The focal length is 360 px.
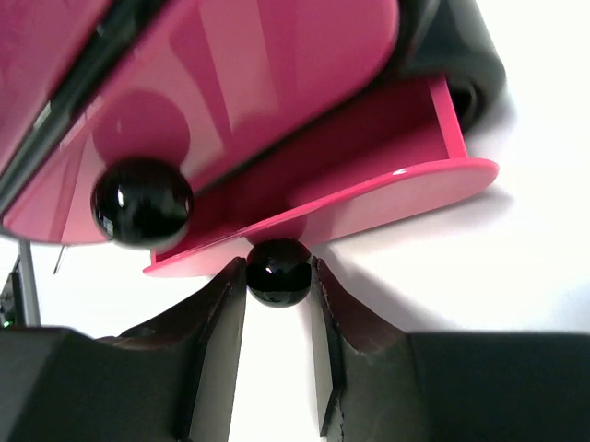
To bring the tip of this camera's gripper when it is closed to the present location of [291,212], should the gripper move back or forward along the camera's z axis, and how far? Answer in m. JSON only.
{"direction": "back", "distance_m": 0.020}

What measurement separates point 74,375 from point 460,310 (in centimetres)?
12.9

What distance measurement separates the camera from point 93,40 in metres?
0.082

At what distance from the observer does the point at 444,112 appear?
0.109 m

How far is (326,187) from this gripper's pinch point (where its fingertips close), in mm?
47

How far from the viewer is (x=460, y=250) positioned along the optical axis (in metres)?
0.135

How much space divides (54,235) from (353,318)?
0.524 feet

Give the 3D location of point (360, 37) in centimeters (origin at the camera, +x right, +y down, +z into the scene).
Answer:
(1.7, -4.8, 9.2)

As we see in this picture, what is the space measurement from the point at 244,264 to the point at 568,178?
4.46 inches

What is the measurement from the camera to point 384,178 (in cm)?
10.8

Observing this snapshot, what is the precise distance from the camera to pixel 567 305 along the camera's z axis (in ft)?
0.368

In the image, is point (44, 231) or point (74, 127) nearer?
point (74, 127)

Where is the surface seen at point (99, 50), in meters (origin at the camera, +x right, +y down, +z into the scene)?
(-0.046, -0.042, 0.084)

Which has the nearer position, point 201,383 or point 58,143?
point 201,383

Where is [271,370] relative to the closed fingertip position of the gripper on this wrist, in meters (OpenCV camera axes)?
(-0.006, 0.060, 0.041)

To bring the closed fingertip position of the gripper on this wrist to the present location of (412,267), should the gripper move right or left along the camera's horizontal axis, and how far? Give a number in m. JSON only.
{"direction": "right", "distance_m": 0.054}

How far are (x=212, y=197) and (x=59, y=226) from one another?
78 mm

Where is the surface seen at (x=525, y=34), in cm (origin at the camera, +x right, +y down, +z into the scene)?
(8.3, -6.9, 12.9)

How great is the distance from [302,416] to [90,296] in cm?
28.2

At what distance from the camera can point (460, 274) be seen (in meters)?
0.134

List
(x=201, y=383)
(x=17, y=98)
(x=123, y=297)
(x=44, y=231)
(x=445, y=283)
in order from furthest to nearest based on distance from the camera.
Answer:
1. (x=123, y=297)
2. (x=44, y=231)
3. (x=445, y=283)
4. (x=17, y=98)
5. (x=201, y=383)

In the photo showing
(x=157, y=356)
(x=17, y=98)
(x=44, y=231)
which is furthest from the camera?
(x=44, y=231)

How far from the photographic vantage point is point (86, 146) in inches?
4.56

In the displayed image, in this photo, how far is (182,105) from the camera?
4.17 inches

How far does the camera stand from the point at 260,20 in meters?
0.083

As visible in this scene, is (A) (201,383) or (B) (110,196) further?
(B) (110,196)
